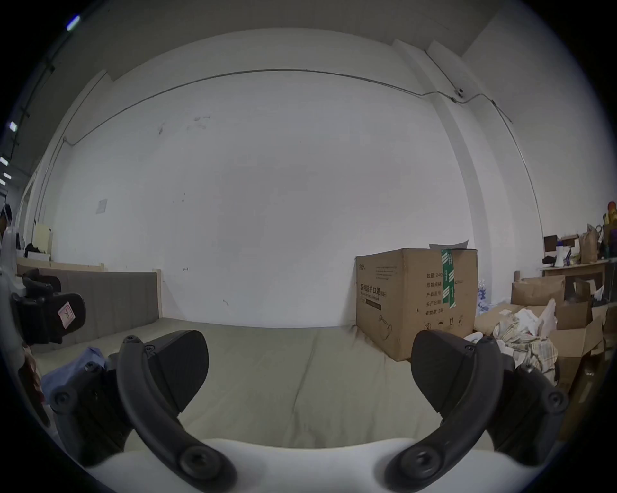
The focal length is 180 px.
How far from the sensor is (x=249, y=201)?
49.80 inches

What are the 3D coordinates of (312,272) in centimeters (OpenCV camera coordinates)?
(2.9, 17.6, 125.1)

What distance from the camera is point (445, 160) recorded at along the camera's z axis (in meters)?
1.55

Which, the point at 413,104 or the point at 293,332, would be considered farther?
the point at 413,104

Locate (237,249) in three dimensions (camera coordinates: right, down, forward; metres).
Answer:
(-0.495, 0.019, 1.217)

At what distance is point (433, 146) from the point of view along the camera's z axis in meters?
1.55

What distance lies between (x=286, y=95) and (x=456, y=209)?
6.957 ft

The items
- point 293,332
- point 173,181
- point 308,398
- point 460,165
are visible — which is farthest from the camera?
point 460,165

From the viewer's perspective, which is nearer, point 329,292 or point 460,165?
point 329,292

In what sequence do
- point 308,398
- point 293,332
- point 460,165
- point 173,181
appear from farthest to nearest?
point 460,165, point 173,181, point 293,332, point 308,398

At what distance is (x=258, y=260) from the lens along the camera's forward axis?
4.012 feet

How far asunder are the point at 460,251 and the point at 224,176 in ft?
5.38

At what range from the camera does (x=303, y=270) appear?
1.25 m

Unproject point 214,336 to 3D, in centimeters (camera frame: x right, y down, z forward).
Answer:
(-54.9, 52.3, 89.1)

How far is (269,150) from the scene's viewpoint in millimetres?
1329

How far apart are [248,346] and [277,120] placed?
1741mm

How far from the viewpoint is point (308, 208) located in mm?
1302

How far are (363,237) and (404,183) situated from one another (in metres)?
0.68

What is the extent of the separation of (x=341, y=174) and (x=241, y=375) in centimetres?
143.0

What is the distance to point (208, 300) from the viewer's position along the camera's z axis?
1.15 metres

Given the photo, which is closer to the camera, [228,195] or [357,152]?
[228,195]

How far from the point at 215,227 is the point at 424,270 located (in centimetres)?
131.5

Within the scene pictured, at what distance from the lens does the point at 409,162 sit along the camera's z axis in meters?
1.47
